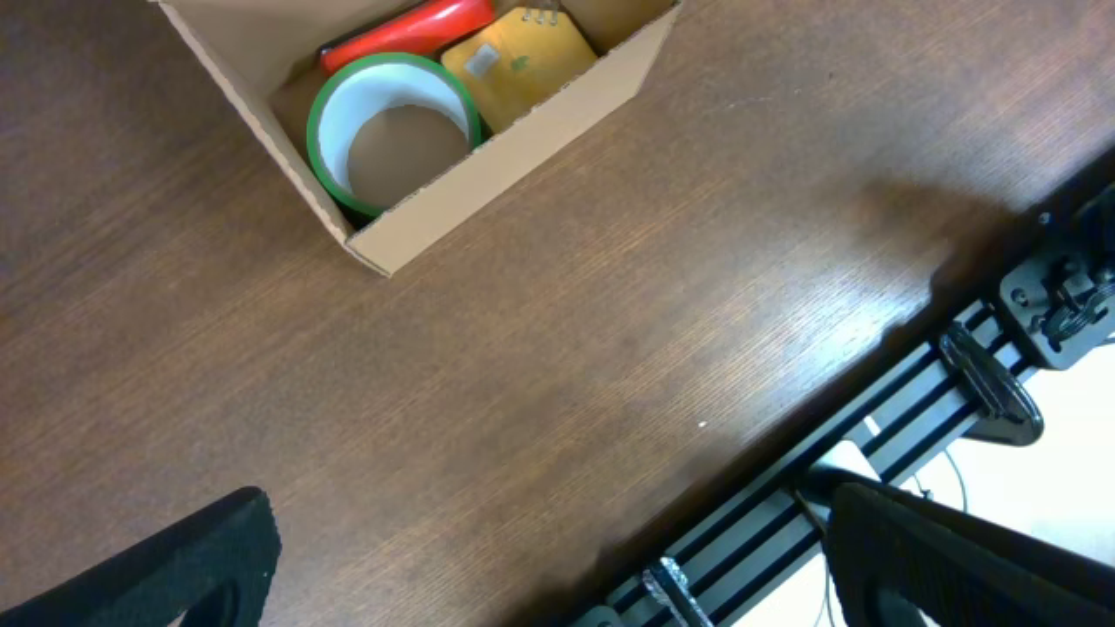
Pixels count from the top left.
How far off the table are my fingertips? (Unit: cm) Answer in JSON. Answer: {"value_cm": 24.9}
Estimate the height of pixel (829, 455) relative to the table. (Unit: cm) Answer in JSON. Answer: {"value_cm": 2.5}
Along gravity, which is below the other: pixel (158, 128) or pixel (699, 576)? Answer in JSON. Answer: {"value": "pixel (158, 128)"}
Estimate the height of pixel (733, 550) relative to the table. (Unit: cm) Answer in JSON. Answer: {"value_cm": 1.9}
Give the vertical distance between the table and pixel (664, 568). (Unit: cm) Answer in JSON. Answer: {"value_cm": 2.6}
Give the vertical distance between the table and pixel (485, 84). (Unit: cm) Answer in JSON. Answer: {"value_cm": 1.6}
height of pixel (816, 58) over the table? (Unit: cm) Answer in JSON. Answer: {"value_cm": 0.0}
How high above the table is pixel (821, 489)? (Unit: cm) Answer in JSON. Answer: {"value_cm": 3.2}
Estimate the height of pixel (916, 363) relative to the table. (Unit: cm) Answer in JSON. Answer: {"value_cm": 1.8}
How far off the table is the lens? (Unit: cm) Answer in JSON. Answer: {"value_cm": 34.5}
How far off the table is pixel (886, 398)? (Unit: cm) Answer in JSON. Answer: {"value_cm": 1.8}
